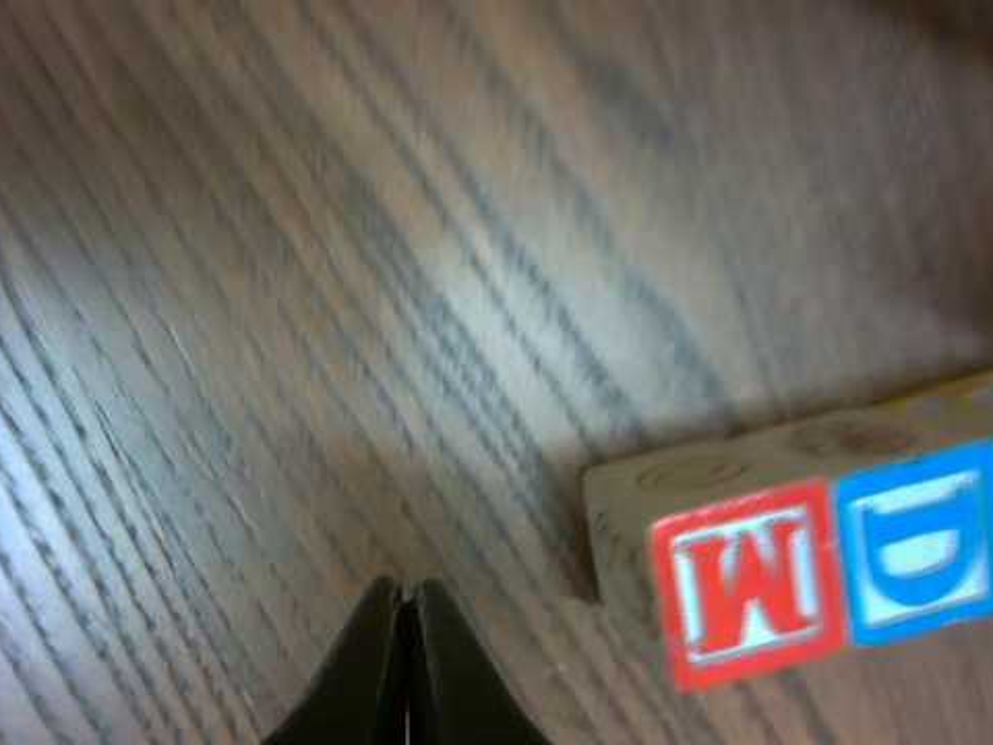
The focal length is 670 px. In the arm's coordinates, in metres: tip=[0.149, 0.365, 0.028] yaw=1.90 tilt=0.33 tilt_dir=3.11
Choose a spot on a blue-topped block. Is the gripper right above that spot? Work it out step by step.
Blue-topped block: at (921, 508)
Going straight down, the gripper lands at: (381, 525)
Offset right in the image ≈ 0.084 m
Offset up in the image ≈ 0.011 m
Image right, in the arm's axes = (cos(yaw), sin(yaw)) = (cos(1.90), sin(1.90)) = (-0.323, 0.946)
Image up, in the arm's axes = (-sin(yaw), cos(yaw)) = (-0.946, -0.323)
Move = offset right * image right + offset up * image up = 0.084 * (-0.323, 0.946) + 0.011 * (-0.946, -0.323) = (-0.038, 0.076) m
Goal = tip + move = (0.149, 0.365) + (-0.038, 0.076) = (0.111, 0.441) m
Length of the move = sqrt((-0.038)^2 + 0.076^2) = 0.085 m
Lined up (within 0.02 m)? 0.085 >= 0.02, so no
